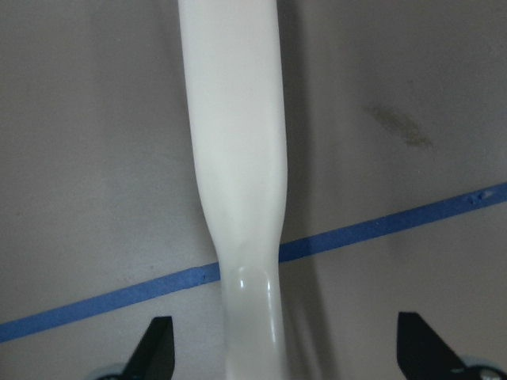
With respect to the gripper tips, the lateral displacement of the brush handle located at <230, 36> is 2 cm to the left.
